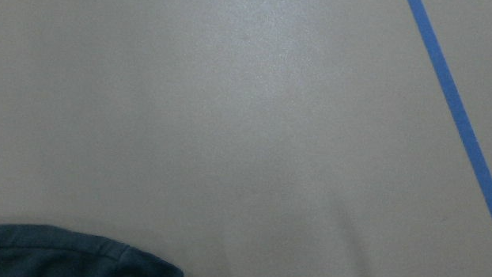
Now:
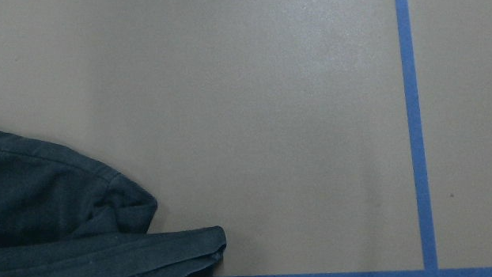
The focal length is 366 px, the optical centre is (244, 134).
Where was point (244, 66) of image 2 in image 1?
[255, 87]
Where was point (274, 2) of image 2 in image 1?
[273, 10]
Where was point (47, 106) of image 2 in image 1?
[17, 178]
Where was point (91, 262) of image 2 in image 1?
out of view
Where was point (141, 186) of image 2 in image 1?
[157, 256]
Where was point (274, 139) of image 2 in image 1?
[309, 166]
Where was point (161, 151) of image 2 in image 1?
[175, 207]
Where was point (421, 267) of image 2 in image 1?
out of view
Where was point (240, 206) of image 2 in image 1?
[287, 256]
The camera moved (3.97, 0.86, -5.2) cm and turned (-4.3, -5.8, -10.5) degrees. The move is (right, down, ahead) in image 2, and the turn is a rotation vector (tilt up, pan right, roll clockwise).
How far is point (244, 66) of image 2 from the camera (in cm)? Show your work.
Match in image 1: (255, 87)
Lens distortion: small
Corrected for the turn = (255, 87) rotated by (4.3, 5.8, 10.5) degrees = (304, 65)
Parallax in x = 304 - 244 = 60 px
Pixels from centre = 304 - 244 = 60 px
Depth = (focal length * move right - pixels from centre * move ahead) / parallax = (366 * 3.97 - 60 * (-5.2)) / 60 = (1453.02 - (-312)) / 60 = 1765.02 / 60 = 29.4 cm
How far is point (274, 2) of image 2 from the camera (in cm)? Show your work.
Match in image 1: (273, 10)
Lens distortion: small
Corrected for the turn = (273, 10) rotated by (4.3, 5.8, 10.5) degrees = (338, -12)
Parallax in x = 338 - 274 = 64 px
Pixels from centre = 338 - 244 = 94 px
Depth = (focal length * move right - pixels from centre * move ahead) / parallax = (366 * 3.97 - 94 * (-5.2)) / 64 = (1453.02 - (-488.8)) / 64 = 1941.82 / 64 = 30.3 cm
